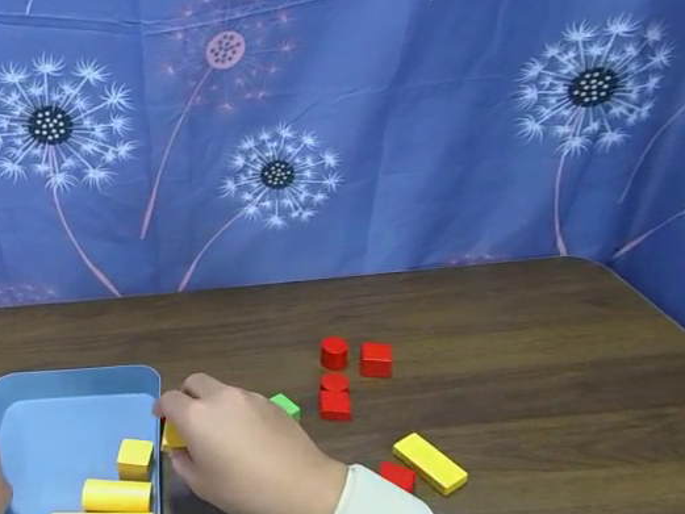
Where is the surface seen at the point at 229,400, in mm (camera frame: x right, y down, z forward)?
(-78, 113, 427)

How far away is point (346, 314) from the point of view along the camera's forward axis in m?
0.819

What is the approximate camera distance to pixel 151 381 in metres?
0.619

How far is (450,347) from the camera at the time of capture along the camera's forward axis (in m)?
0.776

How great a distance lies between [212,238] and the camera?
31.14 inches

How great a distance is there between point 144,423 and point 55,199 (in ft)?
1.037

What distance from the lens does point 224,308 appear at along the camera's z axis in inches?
32.21

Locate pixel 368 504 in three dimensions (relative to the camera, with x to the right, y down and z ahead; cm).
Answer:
(1.5, 16.7, 39.0)

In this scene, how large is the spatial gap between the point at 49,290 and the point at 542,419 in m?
0.603

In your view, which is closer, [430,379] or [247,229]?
[430,379]

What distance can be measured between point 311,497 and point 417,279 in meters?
0.548

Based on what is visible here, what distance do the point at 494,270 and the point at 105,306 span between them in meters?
0.549

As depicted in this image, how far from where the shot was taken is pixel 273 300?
839mm

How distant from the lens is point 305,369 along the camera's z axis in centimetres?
70.9

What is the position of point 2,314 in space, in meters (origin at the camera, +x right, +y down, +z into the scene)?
(-0.460, 0.089, 0.757)

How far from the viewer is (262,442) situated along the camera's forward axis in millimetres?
403

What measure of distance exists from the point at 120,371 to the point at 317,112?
39.5 centimetres

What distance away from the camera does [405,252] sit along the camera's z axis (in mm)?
905

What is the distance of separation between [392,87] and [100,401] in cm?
50.6
